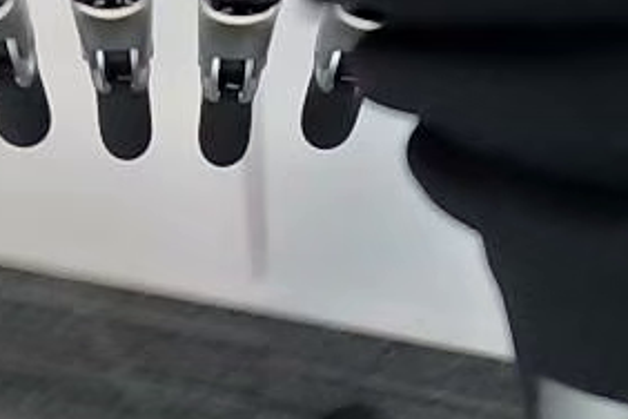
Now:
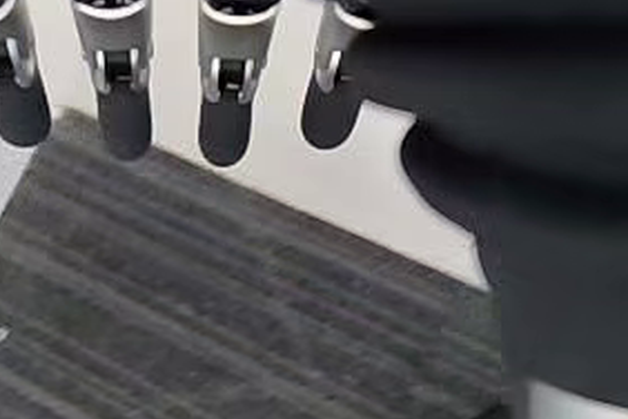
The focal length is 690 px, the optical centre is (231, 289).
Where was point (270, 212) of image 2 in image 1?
[91, 292]
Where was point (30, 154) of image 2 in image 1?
out of view
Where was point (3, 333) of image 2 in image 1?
out of view
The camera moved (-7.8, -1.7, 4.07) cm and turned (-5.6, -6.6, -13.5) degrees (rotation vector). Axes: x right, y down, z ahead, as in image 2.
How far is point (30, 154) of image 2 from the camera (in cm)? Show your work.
In image 1: out of view, so can't triangulate
Depth by eye: about 66.5 cm
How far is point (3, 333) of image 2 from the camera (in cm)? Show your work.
In image 1: out of view, so can't triangulate
Depth by eye: about 65.5 cm
